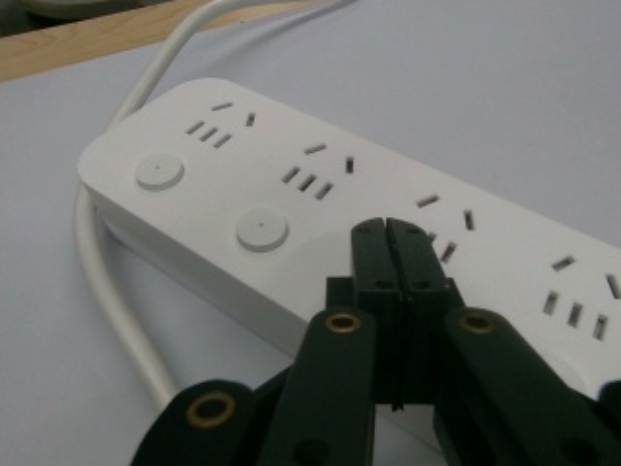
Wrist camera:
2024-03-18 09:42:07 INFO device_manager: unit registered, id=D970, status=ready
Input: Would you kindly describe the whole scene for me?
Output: A white power strip with several sets of sockets and round buttons lies on a pale surface, with its white cable curving around one end. A black gripper reaches in from the bottom of the view and covers part of the strip. A strip of light wood is visible in the upper left.
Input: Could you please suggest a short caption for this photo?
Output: Robot gripper above a power strip
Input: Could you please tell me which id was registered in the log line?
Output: D970
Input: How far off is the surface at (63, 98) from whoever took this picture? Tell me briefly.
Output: About 214mm from the camera.
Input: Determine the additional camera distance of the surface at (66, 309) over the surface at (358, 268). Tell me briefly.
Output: By about 63mm.
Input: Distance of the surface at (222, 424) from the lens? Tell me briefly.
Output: 57mm from the camera.
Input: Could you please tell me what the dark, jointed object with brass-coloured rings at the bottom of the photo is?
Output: It is a robotic gripper with its fingers close together.
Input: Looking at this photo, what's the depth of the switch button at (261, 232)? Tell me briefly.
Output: The camera is 120mm from the switch button at (261, 232).
